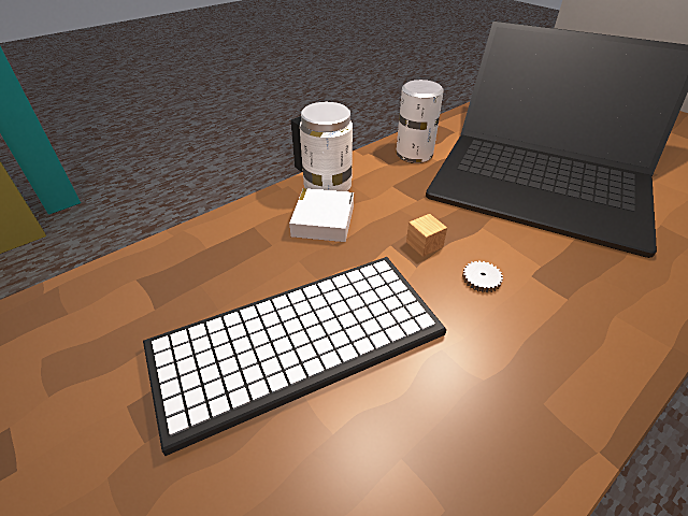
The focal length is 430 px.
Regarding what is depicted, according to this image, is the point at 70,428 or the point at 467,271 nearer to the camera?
the point at 70,428

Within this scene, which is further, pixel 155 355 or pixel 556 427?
pixel 155 355

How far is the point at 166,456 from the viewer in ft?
1.25

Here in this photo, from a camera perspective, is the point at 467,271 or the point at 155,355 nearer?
the point at 155,355

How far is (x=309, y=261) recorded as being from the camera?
22.14 inches

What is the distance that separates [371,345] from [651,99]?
617 millimetres

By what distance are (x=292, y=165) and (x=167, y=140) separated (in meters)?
0.77

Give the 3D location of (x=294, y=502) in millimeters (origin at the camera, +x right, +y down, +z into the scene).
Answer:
(-41, 202, 352)

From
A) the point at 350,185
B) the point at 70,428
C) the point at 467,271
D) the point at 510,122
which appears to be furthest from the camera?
the point at 510,122

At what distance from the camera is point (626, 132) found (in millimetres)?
696

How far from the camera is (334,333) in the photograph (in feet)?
1.51

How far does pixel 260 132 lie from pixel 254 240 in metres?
2.01

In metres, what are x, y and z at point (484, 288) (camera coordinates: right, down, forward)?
(0.170, 0.037, 0.517)

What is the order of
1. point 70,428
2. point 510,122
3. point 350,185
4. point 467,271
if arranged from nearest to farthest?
point 70,428 < point 467,271 < point 350,185 < point 510,122

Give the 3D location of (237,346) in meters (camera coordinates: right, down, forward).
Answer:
(-0.111, 0.092, 0.444)

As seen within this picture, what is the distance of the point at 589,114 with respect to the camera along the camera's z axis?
711mm

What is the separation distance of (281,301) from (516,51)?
0.60m

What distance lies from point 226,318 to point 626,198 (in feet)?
1.98

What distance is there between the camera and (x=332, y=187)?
649 mm

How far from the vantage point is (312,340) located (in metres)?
0.45

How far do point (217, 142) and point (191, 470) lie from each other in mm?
2229

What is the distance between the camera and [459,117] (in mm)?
873

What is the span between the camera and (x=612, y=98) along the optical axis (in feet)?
2.28
